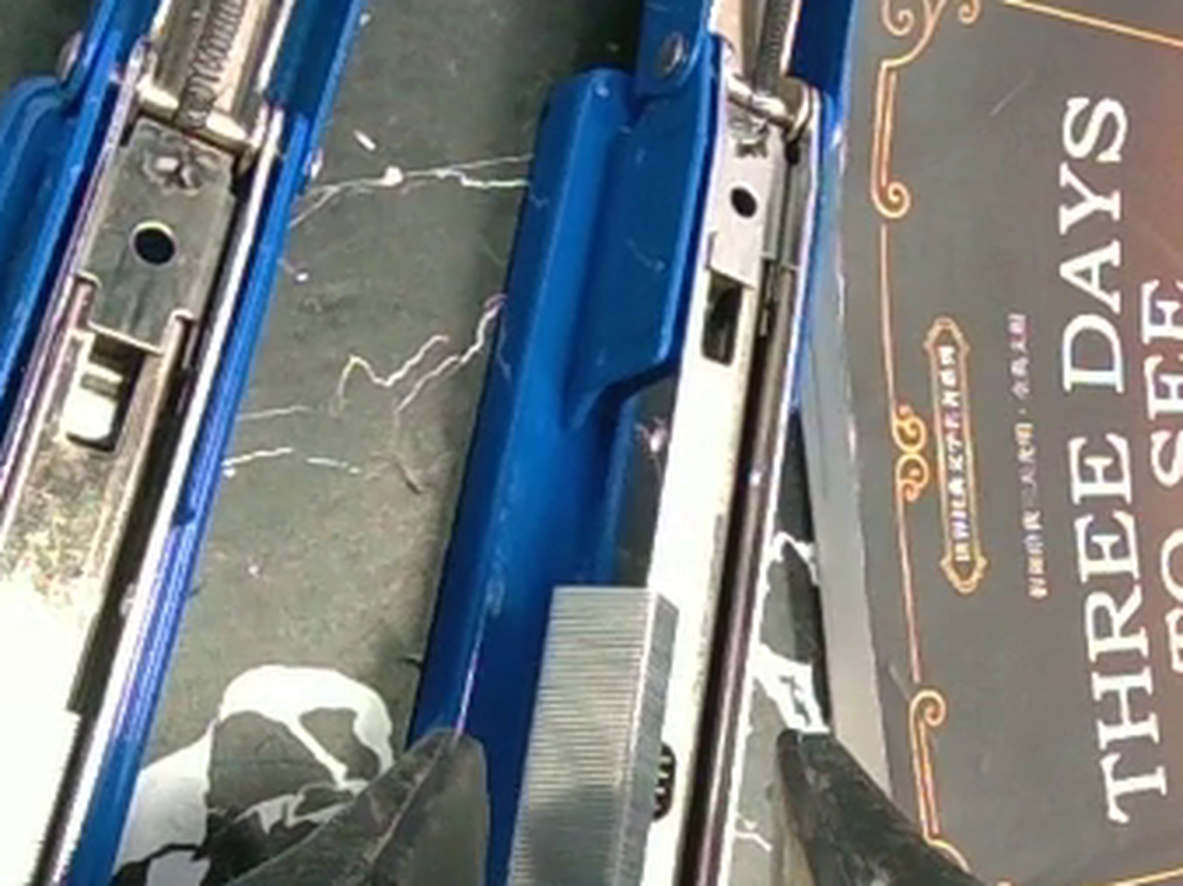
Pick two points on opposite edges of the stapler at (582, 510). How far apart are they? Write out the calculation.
True size ≈ 3.8 cm
Opposite edges: (461, 494), (773, 537)
Size in the image = √((773 − 461)² + (537 − 494)²) = 315 px
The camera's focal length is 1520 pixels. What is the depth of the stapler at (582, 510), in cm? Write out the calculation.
Depth = focal length × true size / size in the image = 1520 × 3.8 / 315 = 18.3 cm
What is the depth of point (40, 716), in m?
0.132
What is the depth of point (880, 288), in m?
0.213
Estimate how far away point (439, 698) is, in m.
0.176
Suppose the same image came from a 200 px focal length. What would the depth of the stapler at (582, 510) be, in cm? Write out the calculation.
Depth = focal length × true size / size in the image = 200 × 3.8 / 315 = 2.4 cm
